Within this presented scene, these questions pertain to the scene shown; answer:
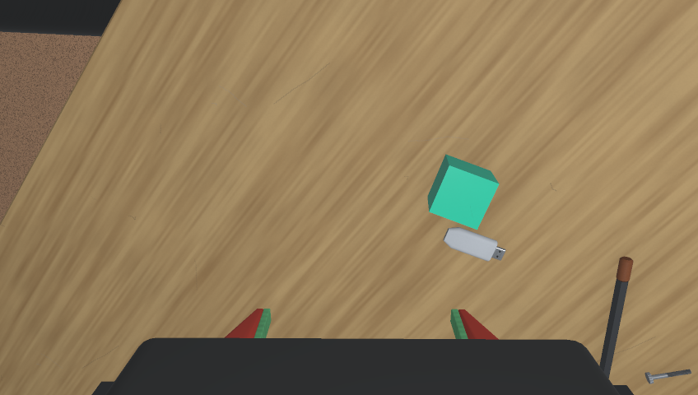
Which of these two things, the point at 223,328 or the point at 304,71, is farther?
the point at 223,328

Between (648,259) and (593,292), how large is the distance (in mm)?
38

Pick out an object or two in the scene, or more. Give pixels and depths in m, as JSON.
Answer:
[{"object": "plug", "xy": [473, 243], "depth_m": 0.291}, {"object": "block", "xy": [462, 192], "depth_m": 0.258}, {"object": "bolt", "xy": [665, 375], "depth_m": 0.303}, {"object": "pencil", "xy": [616, 313], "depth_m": 0.292}]

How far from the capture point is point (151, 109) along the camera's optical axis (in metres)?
0.299

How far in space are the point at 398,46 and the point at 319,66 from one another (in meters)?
0.048

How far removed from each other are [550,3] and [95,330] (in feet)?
1.275

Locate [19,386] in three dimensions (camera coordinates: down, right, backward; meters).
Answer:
(0.160, -0.279, -0.389)

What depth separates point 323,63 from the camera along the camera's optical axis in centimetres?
27.6

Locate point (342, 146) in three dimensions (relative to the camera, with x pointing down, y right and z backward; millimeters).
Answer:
(-32, -4, -289)

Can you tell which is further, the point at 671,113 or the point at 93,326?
the point at 93,326

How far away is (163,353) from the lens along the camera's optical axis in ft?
0.310

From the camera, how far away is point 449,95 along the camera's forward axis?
0.272m

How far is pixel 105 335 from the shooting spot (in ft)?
1.181

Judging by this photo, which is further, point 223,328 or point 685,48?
point 223,328

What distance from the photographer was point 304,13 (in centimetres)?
26.8

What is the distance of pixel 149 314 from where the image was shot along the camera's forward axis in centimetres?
34.8

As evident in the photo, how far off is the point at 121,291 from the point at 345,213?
18.4 centimetres

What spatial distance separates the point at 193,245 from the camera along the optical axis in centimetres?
32.5
